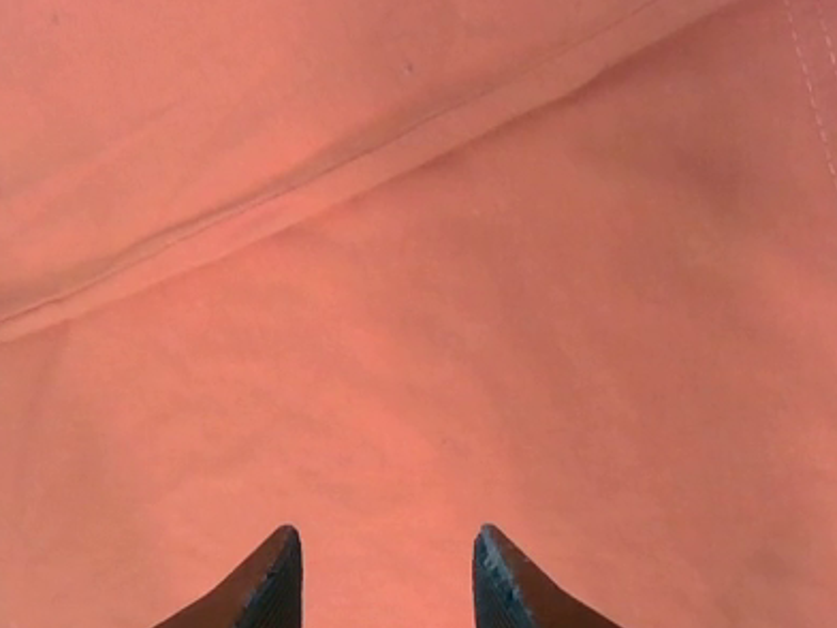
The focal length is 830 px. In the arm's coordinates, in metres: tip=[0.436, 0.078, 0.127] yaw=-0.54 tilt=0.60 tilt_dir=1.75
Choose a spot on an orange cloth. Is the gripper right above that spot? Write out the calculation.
Orange cloth: at (383, 238)
Going straight down, the gripper lands at: (543, 364)
Error right in the image ≈ -0.050 m
Error up in the image ≈ 0.032 m
Image right, in the arm's axes = (cos(yaw), sin(yaw)) = (cos(-0.54), sin(-0.54)) = (0.858, -0.514)
Image up, in the arm's axes = (-sin(yaw), cos(yaw)) = (0.514, 0.858)
Move = error right · image right + error up · image up = -0.050 · (0.858, -0.514) + 0.032 · (0.514, 0.858) = (-0.026, 0.053) m
Target = tip + move = (0.436, 0.078) + (-0.026, 0.053) = (0.410, 0.131) m
Length of the move = √((-0.026)² + 0.053²) = 0.059 m
Lined up (within 0.02 m)? 0.059 ≥ 0.02, so no
